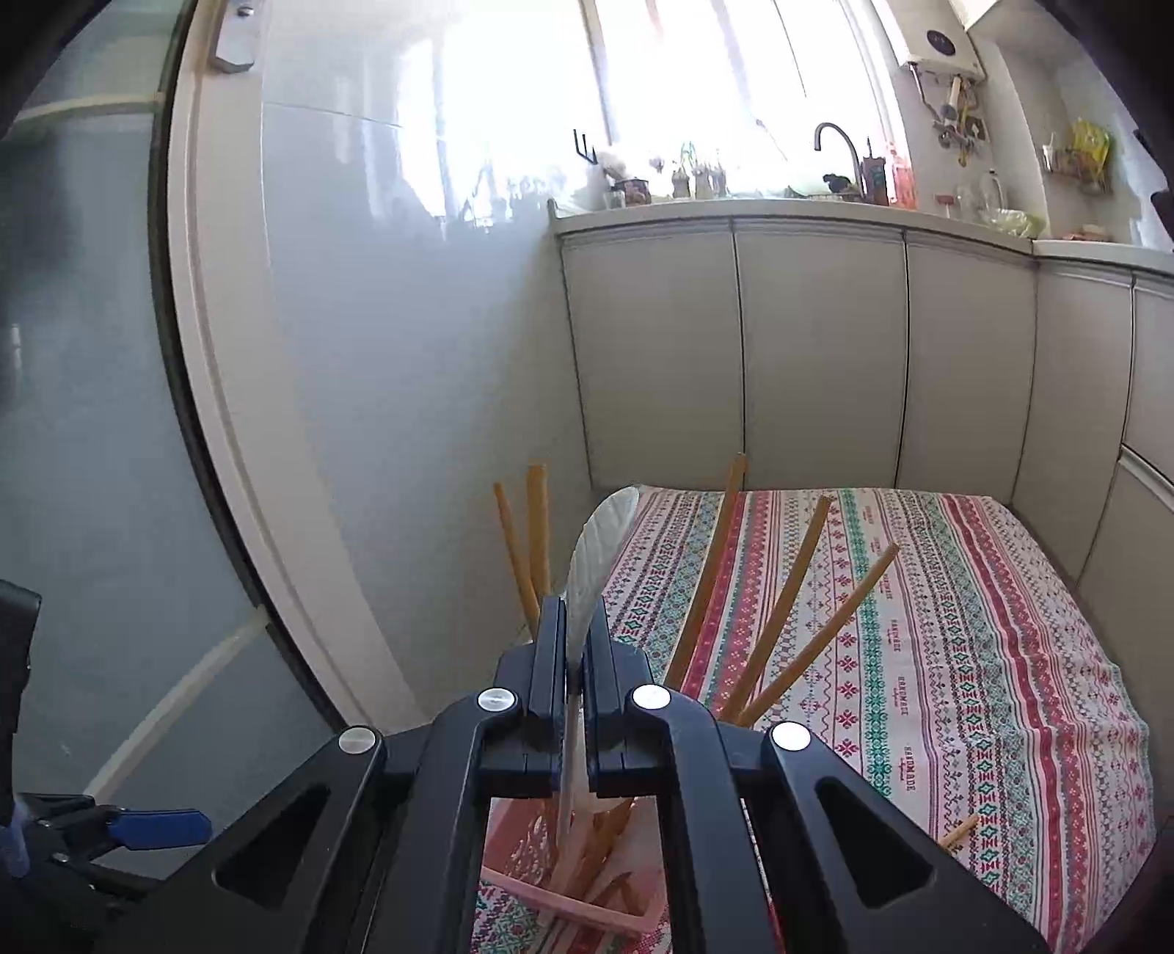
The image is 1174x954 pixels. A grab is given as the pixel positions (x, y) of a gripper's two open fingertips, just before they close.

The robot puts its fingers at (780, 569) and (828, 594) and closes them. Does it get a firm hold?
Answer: Yes

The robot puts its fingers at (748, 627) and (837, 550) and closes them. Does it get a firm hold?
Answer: Yes

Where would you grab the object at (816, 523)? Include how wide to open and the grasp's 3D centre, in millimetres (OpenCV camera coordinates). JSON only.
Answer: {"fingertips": [[760, 580], [820, 610]], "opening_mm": 25, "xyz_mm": [72, 33, 136]}

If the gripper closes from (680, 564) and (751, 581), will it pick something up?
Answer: Yes

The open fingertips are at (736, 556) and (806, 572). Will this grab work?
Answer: No

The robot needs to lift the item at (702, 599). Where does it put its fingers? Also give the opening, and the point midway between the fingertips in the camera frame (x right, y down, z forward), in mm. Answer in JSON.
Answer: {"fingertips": [[680, 569], [748, 583]], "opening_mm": 28, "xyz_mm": [53, 30, 162]}

